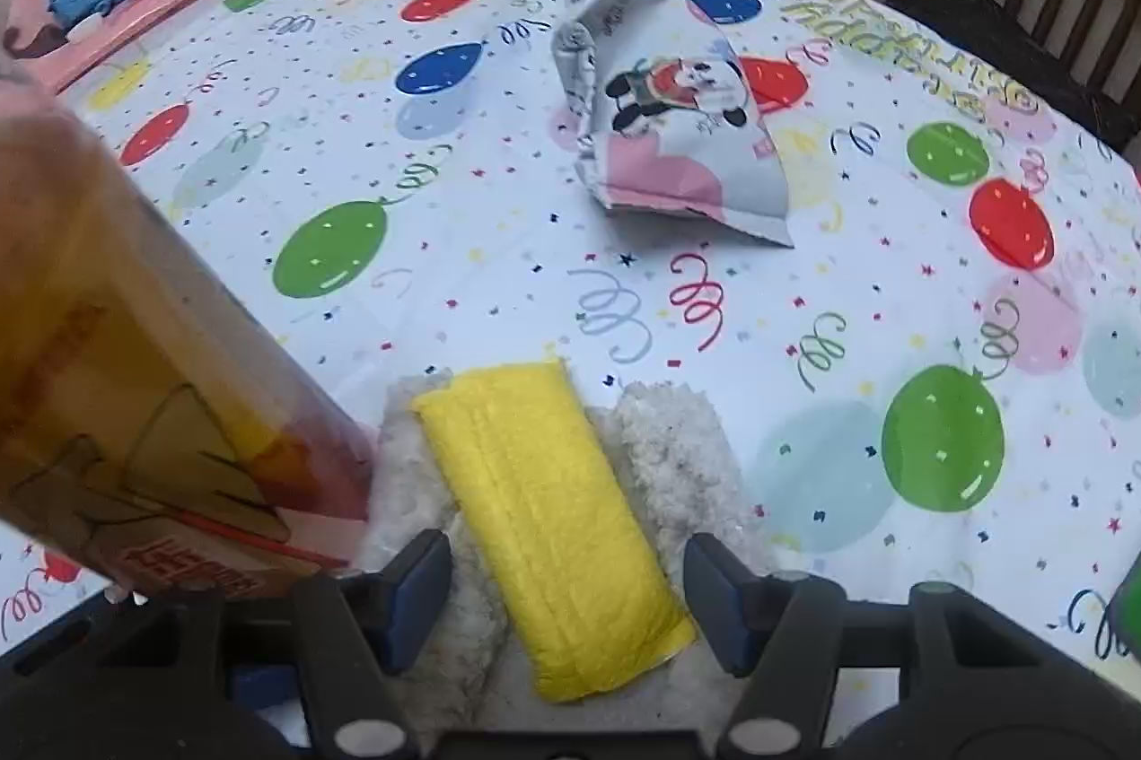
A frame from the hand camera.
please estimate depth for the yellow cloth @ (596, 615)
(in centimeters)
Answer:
14.3
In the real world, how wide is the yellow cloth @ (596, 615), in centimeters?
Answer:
3.5
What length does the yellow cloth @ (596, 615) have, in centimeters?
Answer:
8.5
